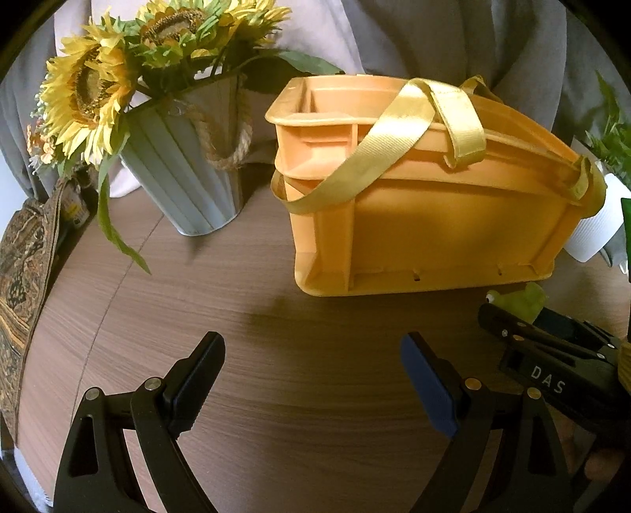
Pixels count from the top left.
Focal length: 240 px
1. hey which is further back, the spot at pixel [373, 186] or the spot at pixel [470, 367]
spot at pixel [470, 367]
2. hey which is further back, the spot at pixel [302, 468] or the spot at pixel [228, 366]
spot at pixel [228, 366]
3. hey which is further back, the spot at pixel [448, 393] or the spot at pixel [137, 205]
spot at pixel [137, 205]
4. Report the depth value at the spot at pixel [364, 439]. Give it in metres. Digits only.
0.129
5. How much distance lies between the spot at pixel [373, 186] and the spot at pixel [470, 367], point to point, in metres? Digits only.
0.154
